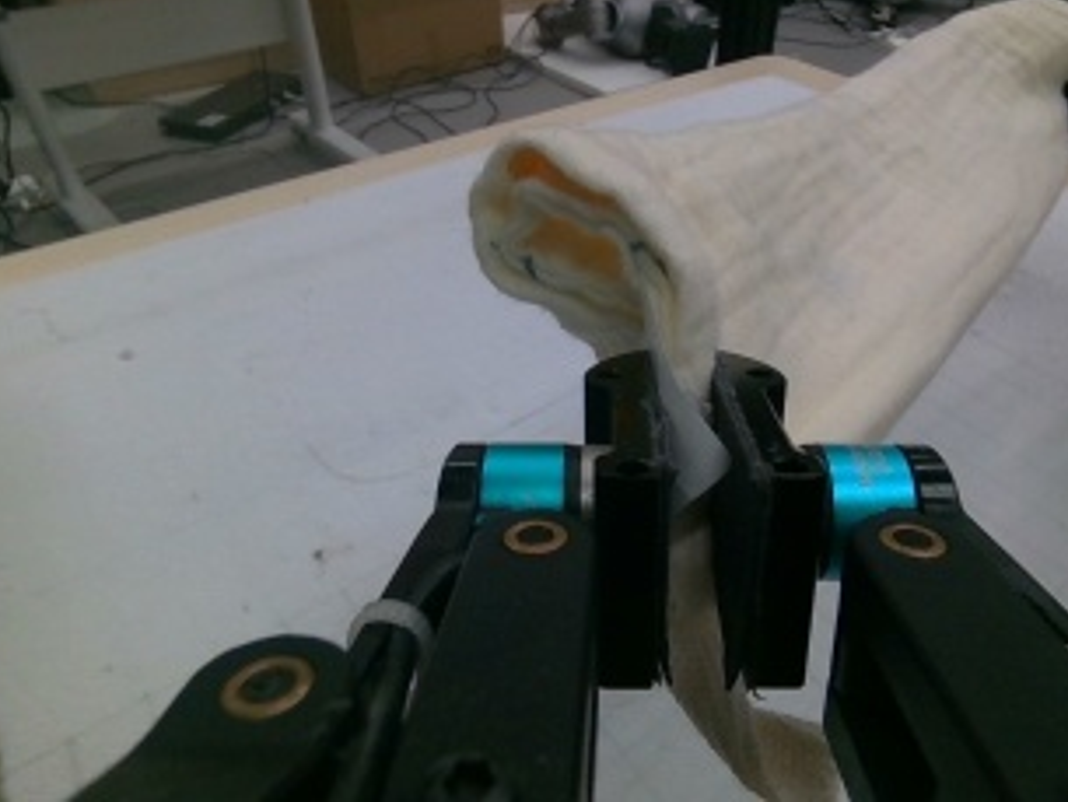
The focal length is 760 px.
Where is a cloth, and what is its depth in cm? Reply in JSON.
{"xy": [807, 236], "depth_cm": 18.0}
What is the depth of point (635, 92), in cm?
61.9
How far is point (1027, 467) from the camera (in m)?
0.295
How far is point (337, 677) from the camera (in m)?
0.056
